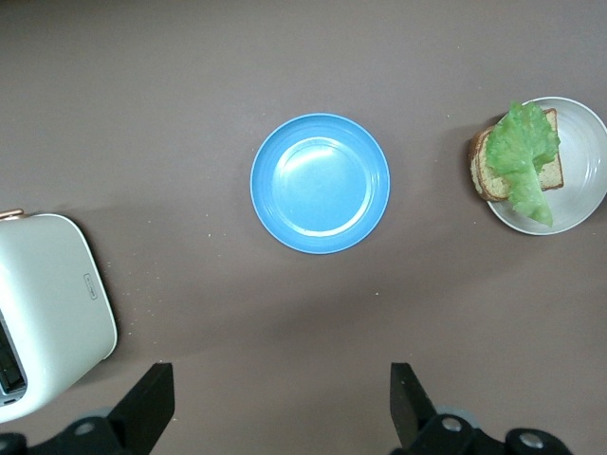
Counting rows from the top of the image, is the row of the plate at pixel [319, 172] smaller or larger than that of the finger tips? The row number is smaller for the plate at pixel [319, 172].
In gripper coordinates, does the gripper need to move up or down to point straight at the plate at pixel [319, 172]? In the tool frame, pointing straight at the plate at pixel [319, 172] requires the gripper to move up.
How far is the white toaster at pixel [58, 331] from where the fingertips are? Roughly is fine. 39 cm from the fingertips.
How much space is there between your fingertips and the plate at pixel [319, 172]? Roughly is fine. I estimate 40 cm.
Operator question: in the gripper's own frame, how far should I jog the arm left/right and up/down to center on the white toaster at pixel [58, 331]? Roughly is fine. Move the gripper 28 cm left and 8 cm down.
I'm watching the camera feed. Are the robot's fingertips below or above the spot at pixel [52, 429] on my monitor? The robot's fingertips appear above the spot at pixel [52, 429] in the shot.
